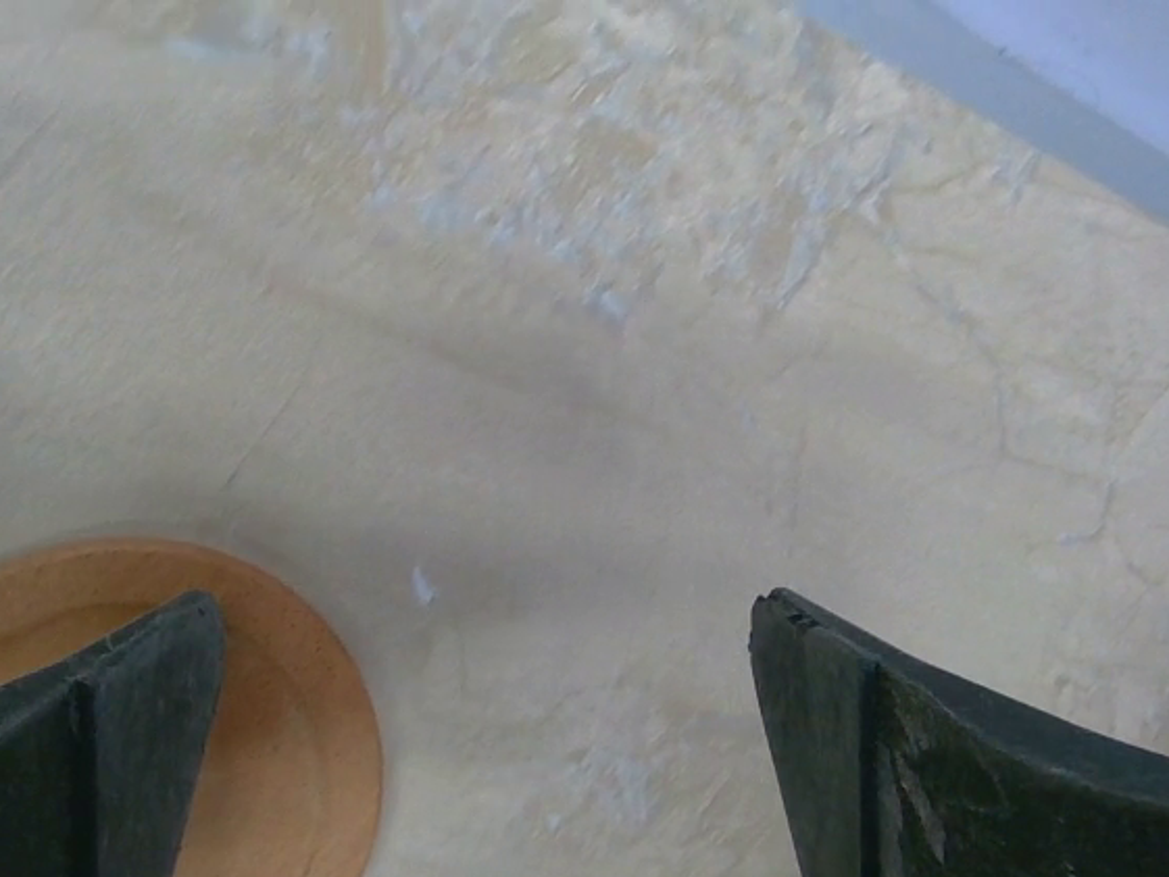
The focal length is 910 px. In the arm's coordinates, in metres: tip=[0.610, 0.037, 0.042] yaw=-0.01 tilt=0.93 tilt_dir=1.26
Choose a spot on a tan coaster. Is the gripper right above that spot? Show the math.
Tan coaster: pixel (284, 817)
Spot straight below the gripper: (431, 589)
Gap right in the image ≈ -0.029 m
Gap up in the image ≈ -0.040 m
Image right, in the arm's axes = (cos(yaw), sin(yaw)) = (cos(-0.01), sin(-0.01)) = (1.000, -0.010)
Image up, in the arm's axes = (-sin(yaw), cos(yaw)) = (0.010, 1.000)
Move = gap right * image right + gap up * image up = -0.029 * (1.000, -0.010) + (-0.040) * (0.010, 1.000) = (-0.029, -0.040) m
Target = tip + move = (0.610, 0.037) + (-0.029, -0.040) = (0.581, -0.003) m
Length of the move = sqrt((-0.029)^2 + (-0.040)^2) = 0.049 m
Lined up (within 0.02 m)? 0.049 >= 0.02, so no
